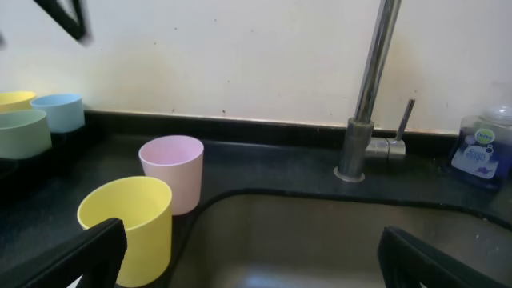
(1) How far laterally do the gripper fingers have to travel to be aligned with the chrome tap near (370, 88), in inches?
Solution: right 6.0
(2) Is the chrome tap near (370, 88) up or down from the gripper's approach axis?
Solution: down
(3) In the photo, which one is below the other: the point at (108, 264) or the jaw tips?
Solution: the point at (108, 264)
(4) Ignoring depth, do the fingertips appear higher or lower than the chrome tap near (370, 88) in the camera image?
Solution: lower
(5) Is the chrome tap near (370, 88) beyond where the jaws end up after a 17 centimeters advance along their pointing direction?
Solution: yes
